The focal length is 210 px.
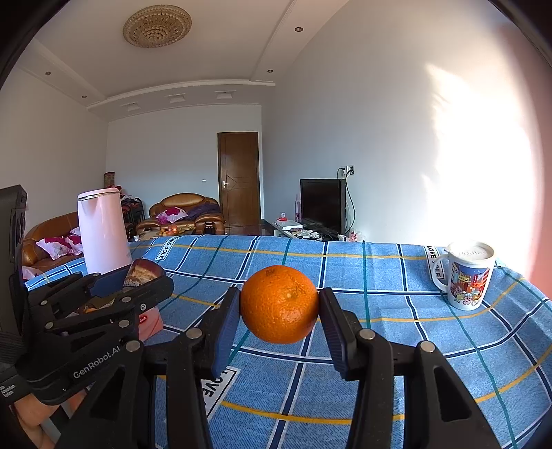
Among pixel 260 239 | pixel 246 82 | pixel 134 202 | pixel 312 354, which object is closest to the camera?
pixel 312 354

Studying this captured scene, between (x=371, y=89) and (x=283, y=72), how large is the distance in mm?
2243

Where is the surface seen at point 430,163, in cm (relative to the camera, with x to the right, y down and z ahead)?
(82.9, -40.5, 88.9)

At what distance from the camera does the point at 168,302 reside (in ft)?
1.030

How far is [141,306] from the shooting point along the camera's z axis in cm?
11.6

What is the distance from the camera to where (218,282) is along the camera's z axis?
389 mm

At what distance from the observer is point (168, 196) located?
383.0cm

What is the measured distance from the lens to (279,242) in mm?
449

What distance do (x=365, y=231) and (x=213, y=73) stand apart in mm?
3347

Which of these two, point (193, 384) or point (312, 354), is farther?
point (312, 354)

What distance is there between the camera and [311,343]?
0.231 m

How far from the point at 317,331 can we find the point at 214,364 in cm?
21.5

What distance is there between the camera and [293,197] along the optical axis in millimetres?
2935

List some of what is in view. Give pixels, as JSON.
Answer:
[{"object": "mug", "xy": [466, 276]}]

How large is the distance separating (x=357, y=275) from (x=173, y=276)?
0.374 meters

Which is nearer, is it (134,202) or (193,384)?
(193,384)

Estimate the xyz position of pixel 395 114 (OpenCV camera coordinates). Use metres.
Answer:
(0.745, -0.785, 1.029)

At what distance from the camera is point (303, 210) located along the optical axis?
2.210m
